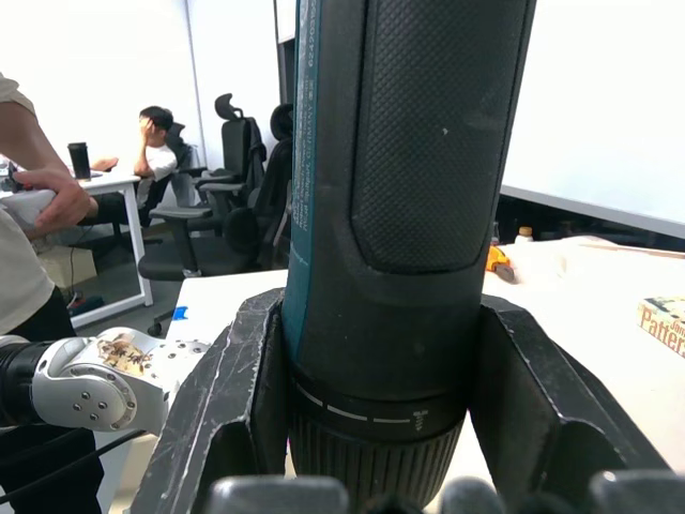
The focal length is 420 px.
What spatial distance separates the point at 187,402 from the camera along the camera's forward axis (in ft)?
0.201

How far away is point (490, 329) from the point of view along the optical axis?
0.249 feet

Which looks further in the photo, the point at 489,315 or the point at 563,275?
the point at 563,275

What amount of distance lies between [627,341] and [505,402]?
488 mm

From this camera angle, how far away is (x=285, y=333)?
78mm

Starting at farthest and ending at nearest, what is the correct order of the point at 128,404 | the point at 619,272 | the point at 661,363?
the point at 619,272, the point at 661,363, the point at 128,404

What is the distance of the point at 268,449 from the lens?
0.206ft

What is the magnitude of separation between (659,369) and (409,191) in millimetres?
471

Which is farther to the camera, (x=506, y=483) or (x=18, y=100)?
(x=18, y=100)

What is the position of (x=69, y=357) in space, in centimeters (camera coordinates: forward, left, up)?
(26.8, 17.8, -6.6)

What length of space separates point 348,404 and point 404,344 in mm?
15

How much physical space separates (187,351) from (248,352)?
0.231 m

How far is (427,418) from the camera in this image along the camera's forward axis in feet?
0.247

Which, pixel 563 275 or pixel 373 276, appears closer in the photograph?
pixel 373 276

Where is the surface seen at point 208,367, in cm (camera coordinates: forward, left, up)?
(6.5, 2.1, -1.8)

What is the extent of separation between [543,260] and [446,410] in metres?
0.712

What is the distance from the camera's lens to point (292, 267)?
2.87 inches

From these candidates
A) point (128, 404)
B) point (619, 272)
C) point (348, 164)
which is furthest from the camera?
point (619, 272)

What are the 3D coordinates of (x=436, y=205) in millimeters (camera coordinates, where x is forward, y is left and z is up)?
(62, -13, 7)

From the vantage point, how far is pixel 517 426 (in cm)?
6.5

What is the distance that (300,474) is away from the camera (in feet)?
0.285

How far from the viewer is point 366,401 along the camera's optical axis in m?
0.073

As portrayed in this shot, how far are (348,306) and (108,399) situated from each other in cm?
25.1
